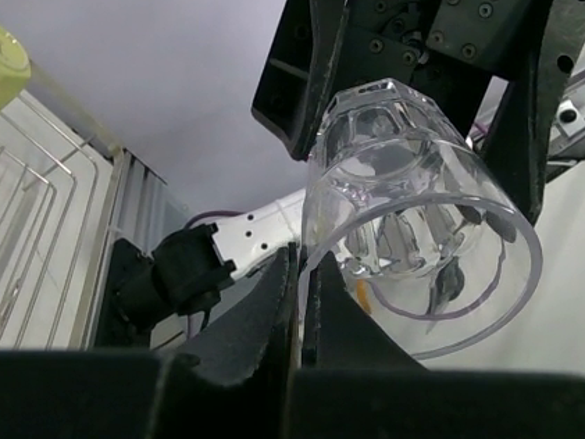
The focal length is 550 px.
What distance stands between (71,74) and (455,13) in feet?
2.159

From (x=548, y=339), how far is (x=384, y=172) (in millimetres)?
1502

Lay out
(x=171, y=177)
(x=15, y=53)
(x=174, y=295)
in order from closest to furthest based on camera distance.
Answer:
(x=15, y=53) → (x=174, y=295) → (x=171, y=177)

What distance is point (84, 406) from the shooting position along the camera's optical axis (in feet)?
0.110

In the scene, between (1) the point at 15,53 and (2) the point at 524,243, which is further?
(1) the point at 15,53

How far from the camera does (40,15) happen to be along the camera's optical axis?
2.281ft

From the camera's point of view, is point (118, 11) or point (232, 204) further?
point (232, 204)

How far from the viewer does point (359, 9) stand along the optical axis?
0.227 metres

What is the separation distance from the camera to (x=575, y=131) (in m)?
0.843

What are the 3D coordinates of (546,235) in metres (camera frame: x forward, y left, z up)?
(1.174, -0.566, -0.036)

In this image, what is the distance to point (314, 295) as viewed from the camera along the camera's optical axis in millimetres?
107

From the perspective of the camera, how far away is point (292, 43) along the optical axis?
217 millimetres

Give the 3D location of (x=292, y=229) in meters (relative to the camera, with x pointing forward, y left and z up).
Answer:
(0.600, -0.001, -0.011)

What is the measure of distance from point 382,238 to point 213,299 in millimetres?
462

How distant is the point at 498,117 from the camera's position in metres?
0.206

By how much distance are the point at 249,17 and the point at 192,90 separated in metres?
0.138

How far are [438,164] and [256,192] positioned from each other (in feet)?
2.640

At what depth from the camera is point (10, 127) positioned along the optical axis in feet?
2.142

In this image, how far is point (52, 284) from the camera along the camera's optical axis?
0.591 metres

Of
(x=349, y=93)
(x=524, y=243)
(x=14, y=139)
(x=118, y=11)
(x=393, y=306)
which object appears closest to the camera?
(x=524, y=243)

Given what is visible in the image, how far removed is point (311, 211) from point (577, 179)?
1.119 meters

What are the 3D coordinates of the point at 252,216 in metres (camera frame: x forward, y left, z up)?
(0.610, 0.044, 0.004)

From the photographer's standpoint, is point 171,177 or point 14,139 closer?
point 14,139
